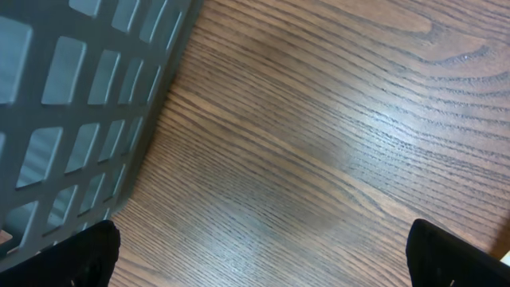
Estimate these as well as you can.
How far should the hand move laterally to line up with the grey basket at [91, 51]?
Left 3.1 inches
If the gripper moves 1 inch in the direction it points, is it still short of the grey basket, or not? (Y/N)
Y
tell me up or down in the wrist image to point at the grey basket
Up
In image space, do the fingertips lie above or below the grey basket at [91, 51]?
Below
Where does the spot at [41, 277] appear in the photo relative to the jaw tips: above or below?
Below
